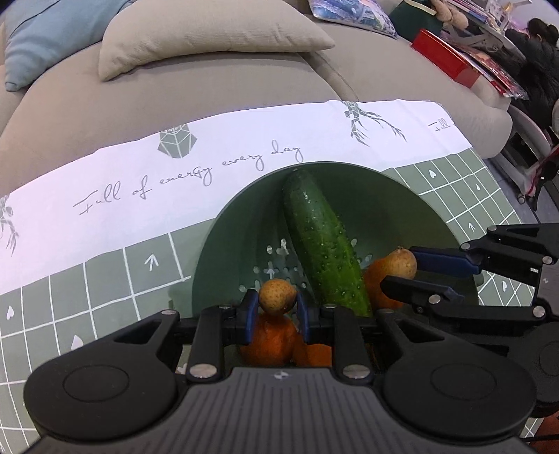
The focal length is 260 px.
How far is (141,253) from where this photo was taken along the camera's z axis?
0.216m

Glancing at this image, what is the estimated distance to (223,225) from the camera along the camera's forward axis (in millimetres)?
158

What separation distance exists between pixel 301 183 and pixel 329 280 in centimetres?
6.8

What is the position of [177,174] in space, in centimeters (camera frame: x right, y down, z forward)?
(-11.3, -6.5, 26.4)

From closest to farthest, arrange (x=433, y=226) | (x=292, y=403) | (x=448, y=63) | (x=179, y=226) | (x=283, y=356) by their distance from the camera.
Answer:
(x=292, y=403)
(x=283, y=356)
(x=433, y=226)
(x=179, y=226)
(x=448, y=63)

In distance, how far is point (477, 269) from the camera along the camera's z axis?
0.433 ft

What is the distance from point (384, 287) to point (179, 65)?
0.465 m

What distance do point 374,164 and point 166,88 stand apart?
33.5cm

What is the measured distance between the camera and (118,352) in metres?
0.059

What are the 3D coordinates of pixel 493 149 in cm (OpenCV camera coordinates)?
(92.5, -36.8, 80.6)

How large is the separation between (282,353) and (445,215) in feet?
0.925

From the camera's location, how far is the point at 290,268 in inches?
9.13

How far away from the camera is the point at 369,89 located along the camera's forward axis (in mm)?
443

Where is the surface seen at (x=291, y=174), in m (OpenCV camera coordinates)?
(0.007, -0.042, 0.178)

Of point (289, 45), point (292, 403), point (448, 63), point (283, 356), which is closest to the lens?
point (292, 403)

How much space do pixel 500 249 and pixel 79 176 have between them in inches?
16.32

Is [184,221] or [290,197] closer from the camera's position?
[290,197]

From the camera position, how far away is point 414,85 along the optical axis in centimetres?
50.2

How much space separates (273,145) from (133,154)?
0.572 feet

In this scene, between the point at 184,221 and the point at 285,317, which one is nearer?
the point at 285,317

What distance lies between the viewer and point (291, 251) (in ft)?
0.779

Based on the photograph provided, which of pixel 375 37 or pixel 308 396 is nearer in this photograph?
pixel 308 396

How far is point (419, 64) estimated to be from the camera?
59.6cm
